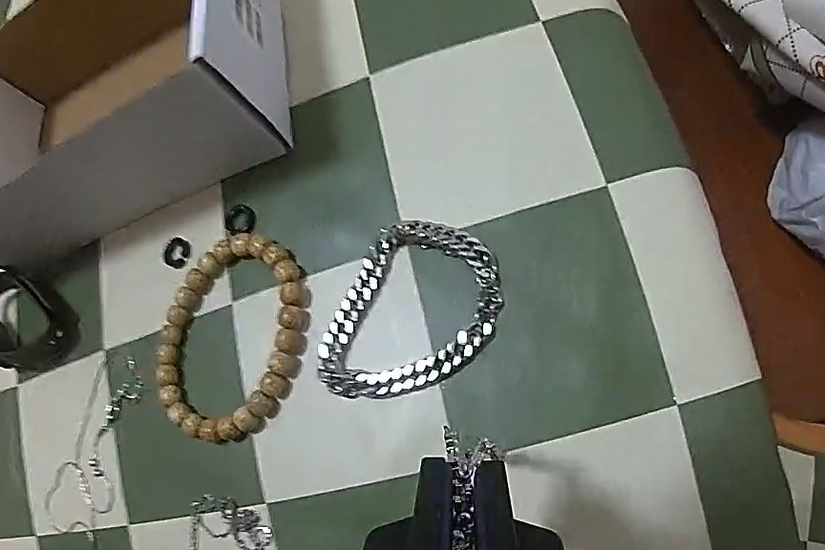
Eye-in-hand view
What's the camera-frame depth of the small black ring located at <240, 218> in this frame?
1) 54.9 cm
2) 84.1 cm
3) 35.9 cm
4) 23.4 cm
4) 23.4 cm
